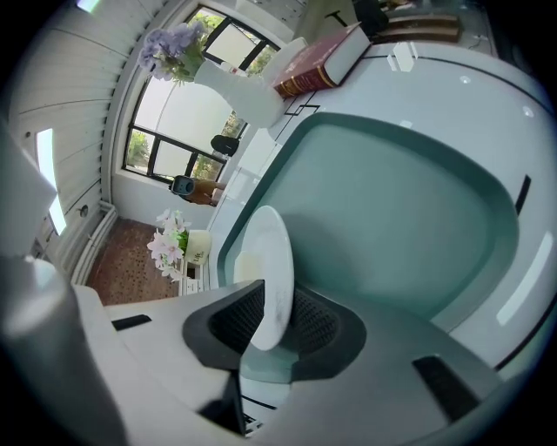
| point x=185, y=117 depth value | 174.7 centimetres |
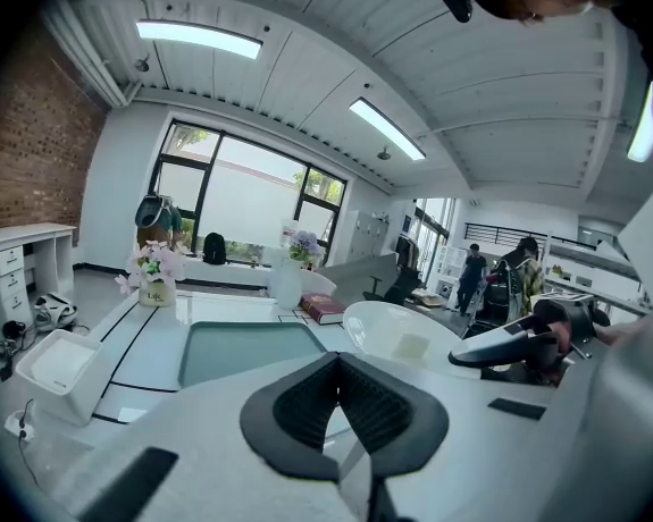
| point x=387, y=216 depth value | 349.7 centimetres |
